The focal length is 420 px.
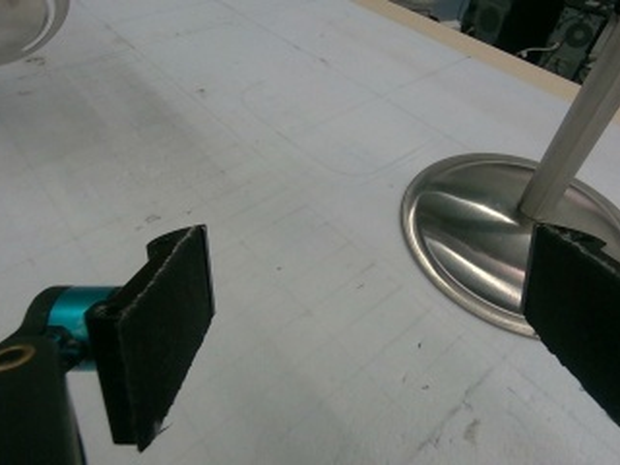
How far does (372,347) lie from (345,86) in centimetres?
24.1

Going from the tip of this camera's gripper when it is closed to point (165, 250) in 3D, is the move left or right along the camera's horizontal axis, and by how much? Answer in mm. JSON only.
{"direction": "left", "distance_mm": 41}

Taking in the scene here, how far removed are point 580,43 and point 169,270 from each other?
1.656m

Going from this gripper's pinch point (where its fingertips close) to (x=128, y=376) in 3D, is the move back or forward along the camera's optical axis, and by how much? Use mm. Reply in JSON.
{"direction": "back", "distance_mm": 48}

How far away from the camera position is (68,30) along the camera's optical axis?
0.413 meters

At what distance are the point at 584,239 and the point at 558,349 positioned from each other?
0.079 ft

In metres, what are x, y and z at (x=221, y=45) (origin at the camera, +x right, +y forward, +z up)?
(-0.084, 0.403, 0.178)

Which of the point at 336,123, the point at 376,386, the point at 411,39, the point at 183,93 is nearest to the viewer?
the point at 376,386

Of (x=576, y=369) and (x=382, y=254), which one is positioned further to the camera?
(x=382, y=254)

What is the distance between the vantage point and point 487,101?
0.349 m

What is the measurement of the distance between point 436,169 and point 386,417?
17.0 cm

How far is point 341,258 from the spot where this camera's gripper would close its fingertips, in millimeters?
120

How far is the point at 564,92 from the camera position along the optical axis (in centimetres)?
37.8

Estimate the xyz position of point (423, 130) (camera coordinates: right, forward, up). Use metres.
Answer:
(0.086, 0.317, 0.077)

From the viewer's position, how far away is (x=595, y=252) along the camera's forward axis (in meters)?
0.079

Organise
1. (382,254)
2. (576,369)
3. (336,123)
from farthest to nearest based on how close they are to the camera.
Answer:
(336,123) → (382,254) → (576,369)

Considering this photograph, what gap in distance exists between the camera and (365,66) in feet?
1.262

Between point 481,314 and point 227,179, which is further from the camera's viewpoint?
point 227,179

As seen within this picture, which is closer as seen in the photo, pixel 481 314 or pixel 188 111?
pixel 481 314

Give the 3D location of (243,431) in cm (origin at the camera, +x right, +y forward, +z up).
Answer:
(-2.7, 17.0, -8.0)

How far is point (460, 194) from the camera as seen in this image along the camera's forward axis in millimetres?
262

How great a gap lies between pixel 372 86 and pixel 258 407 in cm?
28.3

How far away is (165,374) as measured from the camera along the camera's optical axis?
7.6 cm

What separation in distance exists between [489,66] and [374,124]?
159 millimetres

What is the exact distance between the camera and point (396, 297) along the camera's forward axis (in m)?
0.215

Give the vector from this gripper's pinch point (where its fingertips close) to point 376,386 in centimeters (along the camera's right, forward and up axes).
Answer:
(1.7, 7.1, -6.1)

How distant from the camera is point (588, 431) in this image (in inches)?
6.77
